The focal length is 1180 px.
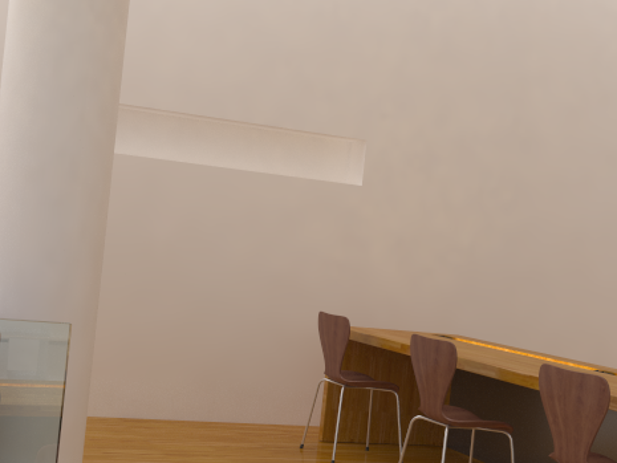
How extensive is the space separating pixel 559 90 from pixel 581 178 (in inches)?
21.9

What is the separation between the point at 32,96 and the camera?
4199 millimetres

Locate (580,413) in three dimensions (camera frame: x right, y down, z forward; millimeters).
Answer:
(848, 566, 3621)

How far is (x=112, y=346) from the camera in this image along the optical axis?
620cm

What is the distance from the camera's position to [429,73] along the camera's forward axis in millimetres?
6834

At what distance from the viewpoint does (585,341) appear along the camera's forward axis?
7.27m

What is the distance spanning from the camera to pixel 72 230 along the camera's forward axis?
4.23 m

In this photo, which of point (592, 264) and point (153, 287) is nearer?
point (153, 287)

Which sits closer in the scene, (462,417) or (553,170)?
(462,417)

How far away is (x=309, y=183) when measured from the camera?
658cm

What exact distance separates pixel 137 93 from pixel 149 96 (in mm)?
64

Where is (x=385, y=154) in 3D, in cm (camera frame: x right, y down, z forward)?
(44, -44, 674)

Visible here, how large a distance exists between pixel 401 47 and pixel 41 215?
3131 mm

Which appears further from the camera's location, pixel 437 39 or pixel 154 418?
pixel 437 39

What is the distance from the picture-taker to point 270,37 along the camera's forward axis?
6.48 meters

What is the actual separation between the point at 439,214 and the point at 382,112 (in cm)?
69

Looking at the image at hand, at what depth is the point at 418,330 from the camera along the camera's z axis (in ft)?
22.5

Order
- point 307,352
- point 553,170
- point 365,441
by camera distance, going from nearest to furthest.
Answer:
point 365,441, point 307,352, point 553,170

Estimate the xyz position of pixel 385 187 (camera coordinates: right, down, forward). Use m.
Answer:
(0.44, -0.25, 6.75)

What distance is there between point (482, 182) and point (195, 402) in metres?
2.13

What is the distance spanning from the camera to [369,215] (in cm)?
672

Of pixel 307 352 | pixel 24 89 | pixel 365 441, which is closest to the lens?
pixel 24 89

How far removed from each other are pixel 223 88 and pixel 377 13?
1.02 metres
